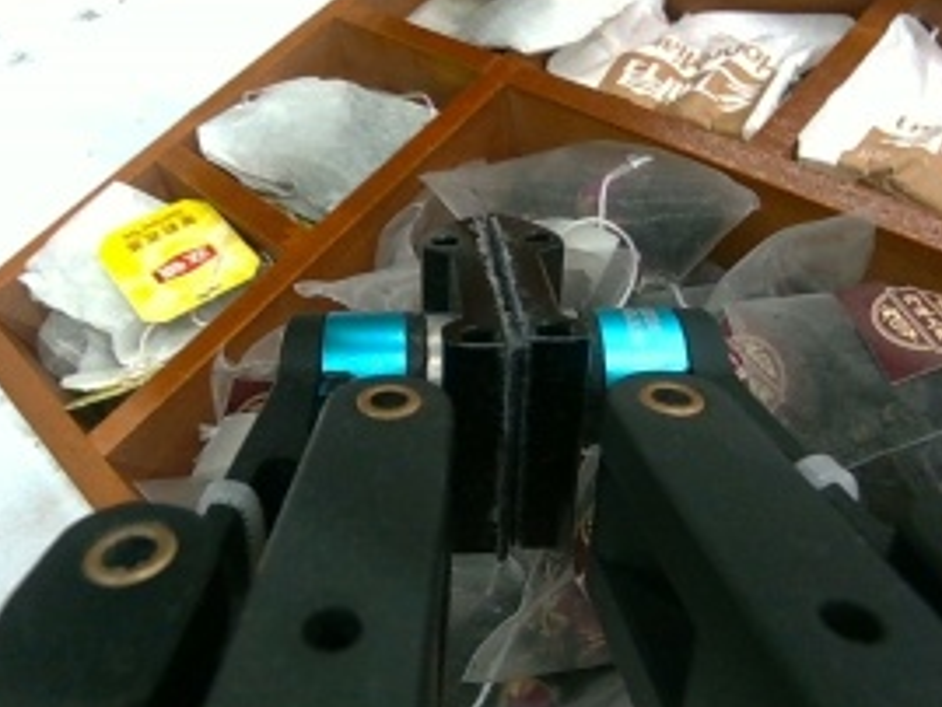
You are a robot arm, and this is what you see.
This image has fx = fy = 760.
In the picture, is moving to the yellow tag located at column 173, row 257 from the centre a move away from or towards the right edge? away from
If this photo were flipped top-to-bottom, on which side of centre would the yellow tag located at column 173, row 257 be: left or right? left
